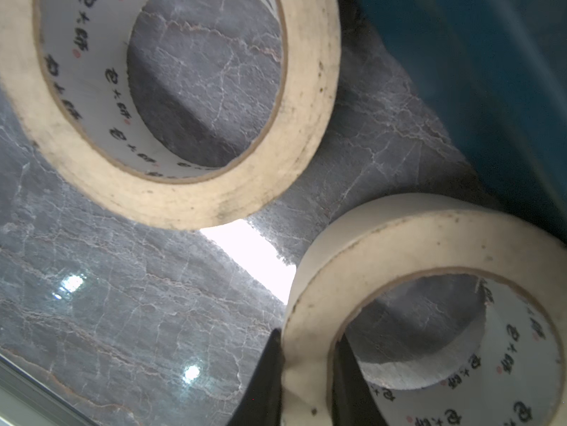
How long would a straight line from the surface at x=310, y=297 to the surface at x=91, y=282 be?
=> 14 centimeters
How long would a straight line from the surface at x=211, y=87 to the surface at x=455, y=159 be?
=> 12 centimeters
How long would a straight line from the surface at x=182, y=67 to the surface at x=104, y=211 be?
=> 8 centimeters
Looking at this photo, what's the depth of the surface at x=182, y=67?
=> 11 centimeters
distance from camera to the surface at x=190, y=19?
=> 11 centimeters
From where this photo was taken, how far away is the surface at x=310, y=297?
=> 8 centimeters
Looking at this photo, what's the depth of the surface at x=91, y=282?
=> 15 centimeters
